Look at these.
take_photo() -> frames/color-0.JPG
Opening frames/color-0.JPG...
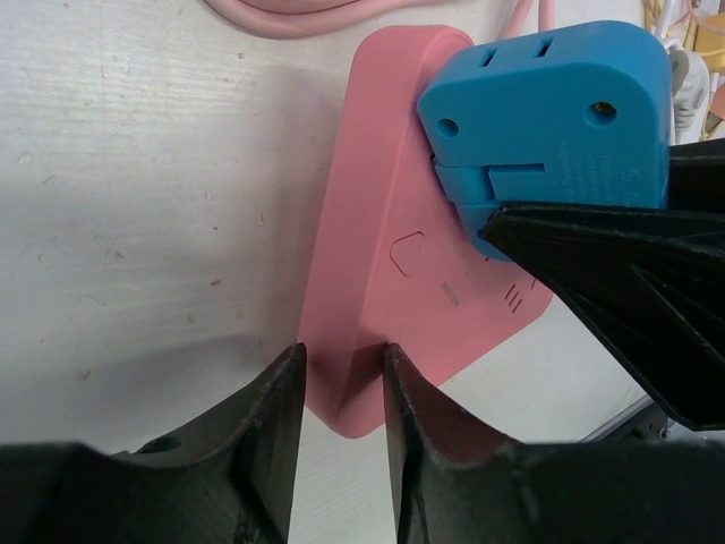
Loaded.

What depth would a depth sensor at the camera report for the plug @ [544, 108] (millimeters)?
95
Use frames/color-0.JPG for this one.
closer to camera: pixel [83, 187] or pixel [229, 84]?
pixel [83, 187]
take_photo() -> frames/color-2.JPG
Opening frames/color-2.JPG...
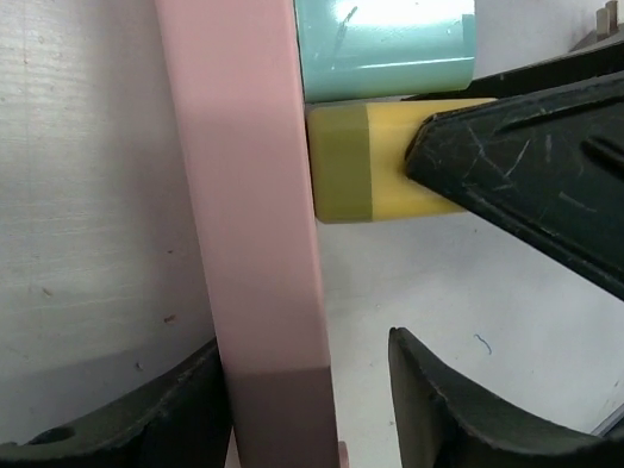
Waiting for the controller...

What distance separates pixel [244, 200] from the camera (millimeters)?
105
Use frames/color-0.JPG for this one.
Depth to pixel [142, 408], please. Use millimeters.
153
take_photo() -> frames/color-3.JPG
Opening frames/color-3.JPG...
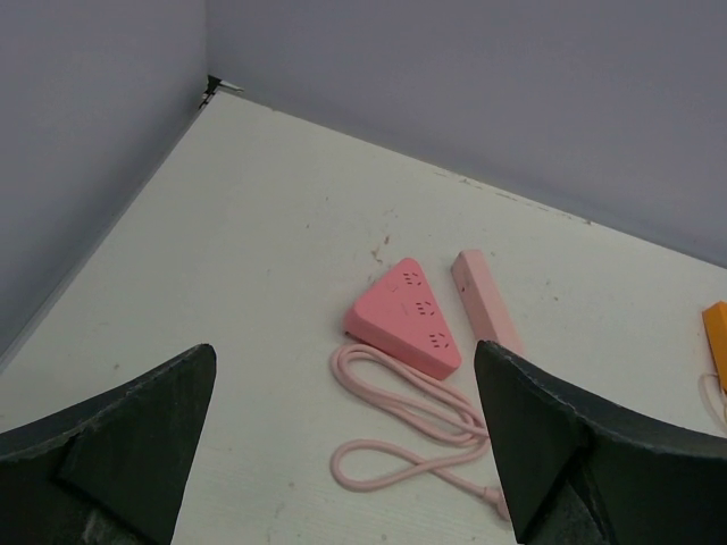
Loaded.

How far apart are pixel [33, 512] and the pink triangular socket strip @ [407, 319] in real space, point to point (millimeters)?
425
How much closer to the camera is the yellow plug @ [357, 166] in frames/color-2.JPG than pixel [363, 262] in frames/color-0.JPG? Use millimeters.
30
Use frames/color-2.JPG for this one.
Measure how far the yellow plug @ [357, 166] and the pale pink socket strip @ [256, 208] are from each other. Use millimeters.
25
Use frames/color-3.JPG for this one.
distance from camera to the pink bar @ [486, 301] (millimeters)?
531
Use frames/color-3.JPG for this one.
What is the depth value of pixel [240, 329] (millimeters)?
460
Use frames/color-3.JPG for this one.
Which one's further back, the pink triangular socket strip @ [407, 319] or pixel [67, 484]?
pink triangular socket strip @ [407, 319]
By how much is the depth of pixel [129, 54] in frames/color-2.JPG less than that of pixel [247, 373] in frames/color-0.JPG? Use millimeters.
53
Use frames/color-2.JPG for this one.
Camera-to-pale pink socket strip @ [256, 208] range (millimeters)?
105
